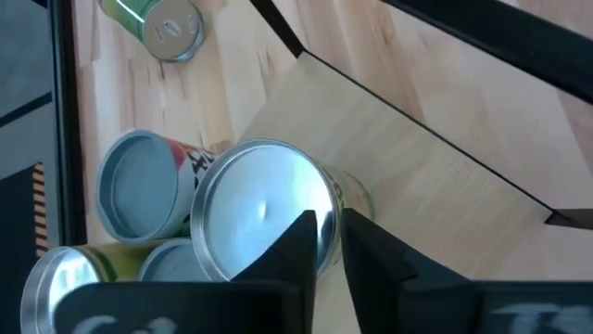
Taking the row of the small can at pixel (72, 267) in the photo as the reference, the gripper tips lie above it.
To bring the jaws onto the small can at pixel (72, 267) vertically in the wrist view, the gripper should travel 2 in down.
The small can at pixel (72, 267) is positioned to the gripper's left.
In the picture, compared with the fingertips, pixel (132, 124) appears higher.
